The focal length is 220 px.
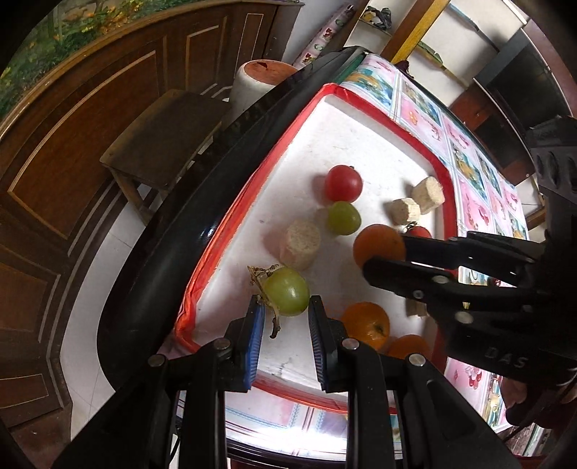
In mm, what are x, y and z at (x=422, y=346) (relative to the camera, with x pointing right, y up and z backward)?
(102, -77, -132)

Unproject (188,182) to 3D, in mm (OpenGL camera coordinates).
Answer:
(-80, 51, -164)

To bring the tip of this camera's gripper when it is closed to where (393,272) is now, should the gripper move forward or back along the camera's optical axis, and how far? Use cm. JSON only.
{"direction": "back", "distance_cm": 2.1}

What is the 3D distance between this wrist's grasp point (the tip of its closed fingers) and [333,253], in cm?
5.6

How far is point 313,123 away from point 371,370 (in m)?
0.23

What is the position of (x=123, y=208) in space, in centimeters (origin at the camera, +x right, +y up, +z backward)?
(-72.4, 15.9, -78.8)

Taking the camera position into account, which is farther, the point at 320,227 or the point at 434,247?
the point at 320,227

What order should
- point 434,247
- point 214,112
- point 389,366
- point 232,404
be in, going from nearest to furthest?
point 389,366 < point 232,404 < point 434,247 < point 214,112

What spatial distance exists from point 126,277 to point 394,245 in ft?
0.59

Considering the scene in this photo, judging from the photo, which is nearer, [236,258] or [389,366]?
[389,366]

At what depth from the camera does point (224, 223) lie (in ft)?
0.39

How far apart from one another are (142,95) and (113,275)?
719 millimetres

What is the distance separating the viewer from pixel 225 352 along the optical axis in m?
0.07

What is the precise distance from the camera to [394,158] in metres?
0.23

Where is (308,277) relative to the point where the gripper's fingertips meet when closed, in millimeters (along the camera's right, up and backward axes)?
(15, 12, -22)

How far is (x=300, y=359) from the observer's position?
132 millimetres

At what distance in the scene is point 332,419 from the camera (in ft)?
0.38

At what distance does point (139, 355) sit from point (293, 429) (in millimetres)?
107

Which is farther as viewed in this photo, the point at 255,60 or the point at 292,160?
the point at 255,60

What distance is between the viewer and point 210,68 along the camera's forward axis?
0.85 m

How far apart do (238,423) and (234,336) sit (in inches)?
2.71

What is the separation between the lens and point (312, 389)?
0.410ft

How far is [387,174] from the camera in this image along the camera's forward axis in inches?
8.55

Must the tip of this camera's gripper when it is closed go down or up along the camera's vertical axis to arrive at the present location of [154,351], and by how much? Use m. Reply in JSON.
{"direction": "down", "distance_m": 0.031}

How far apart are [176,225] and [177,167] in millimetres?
391

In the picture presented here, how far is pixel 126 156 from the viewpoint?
0.42 m

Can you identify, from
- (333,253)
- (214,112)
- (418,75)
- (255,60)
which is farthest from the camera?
(418,75)
